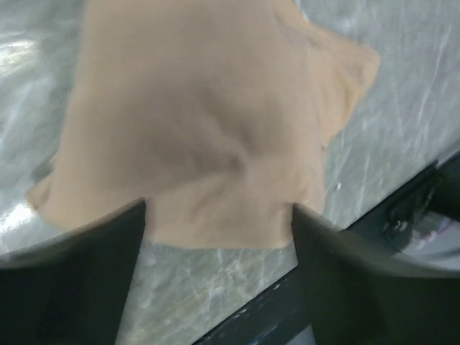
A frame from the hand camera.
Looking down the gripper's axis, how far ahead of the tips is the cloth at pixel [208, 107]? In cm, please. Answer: Roughly 6.8 cm ahead of the tips.
